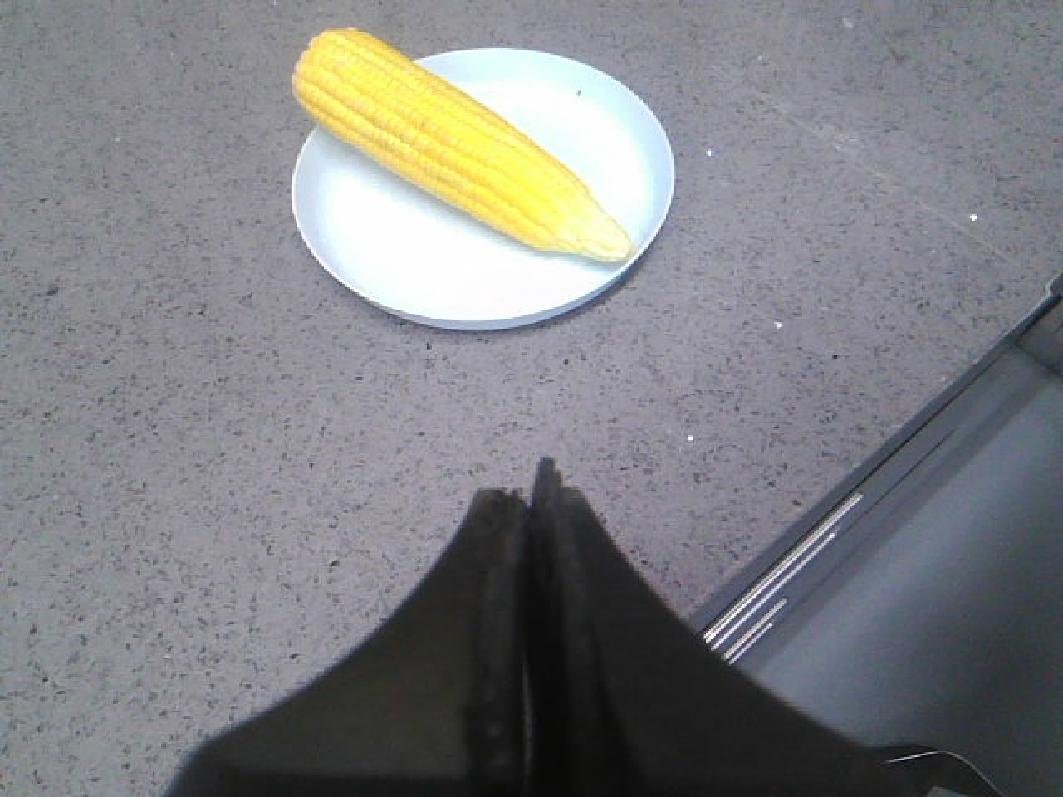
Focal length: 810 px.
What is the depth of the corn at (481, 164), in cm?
37.4
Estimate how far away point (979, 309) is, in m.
0.362
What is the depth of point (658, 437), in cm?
33.2
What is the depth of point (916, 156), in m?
0.415
